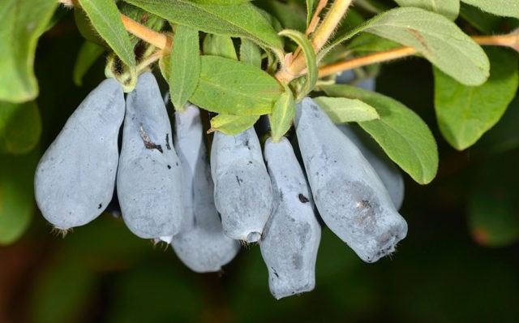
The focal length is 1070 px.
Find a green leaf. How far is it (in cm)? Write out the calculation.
Pixel: (431, 42)
Edge pixels: (373, 18), (488, 66)
Apparent size = sqrt((488 - 373)^2 + (66 - 18)^2) = 125 px
Real size ≈ 1.7 cm
Depth = focal length * real size / apparent size = 1070 * 1.7 / 125 = 14.6 cm
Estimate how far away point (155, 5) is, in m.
0.14
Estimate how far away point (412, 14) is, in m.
0.14
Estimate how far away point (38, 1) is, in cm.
12.5
